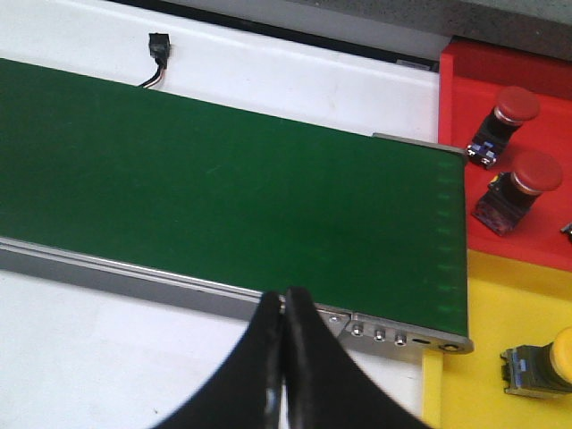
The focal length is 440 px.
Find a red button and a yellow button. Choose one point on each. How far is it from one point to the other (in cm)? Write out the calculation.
Red button: at (517, 103), depth ~ 37.9 cm
Yellow button: at (560, 352), depth ~ 27.3 cm
Offset across the image ~ 18.0 cm
Depth offset = 37.9 - 27.3 = 10.6 cm
Total distance = sqrt(offset across the image**2 + depth offset**2) = sqrt(18.0**2 + 10.6**2) = 20.9 cm
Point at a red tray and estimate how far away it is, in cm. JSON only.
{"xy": [475, 69], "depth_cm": 48.5}
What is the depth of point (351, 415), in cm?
6.3
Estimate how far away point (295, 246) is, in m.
0.30
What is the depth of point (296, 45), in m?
0.51
